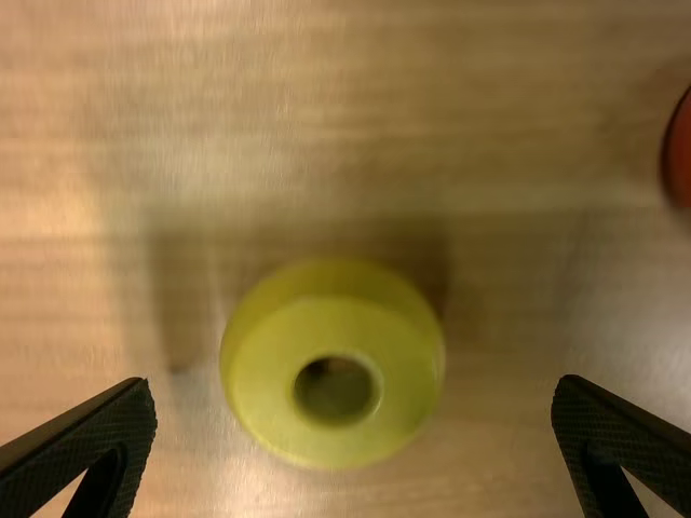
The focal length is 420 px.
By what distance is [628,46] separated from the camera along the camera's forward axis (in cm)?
8.2

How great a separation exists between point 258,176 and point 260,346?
35 millimetres

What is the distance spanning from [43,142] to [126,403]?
0.055m

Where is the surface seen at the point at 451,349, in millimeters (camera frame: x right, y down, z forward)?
(26, 23, 106)

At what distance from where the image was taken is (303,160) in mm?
88

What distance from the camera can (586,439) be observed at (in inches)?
2.76

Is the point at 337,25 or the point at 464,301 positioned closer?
the point at 337,25

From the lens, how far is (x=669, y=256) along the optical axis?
0.325 feet

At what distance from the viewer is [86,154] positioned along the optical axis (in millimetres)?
85

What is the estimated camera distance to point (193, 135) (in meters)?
0.085

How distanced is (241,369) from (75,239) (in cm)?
4.8

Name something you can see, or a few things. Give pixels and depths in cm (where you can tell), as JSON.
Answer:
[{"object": "bench", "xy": [324, 139], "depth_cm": 8.6}, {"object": "yellow ring", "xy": [336, 442]}]

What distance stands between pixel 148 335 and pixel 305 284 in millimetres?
46

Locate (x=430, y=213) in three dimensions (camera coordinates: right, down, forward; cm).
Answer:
(1.8, -1.0, 9.3)

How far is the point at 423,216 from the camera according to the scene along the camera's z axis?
0.093 m

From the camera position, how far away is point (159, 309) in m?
0.098
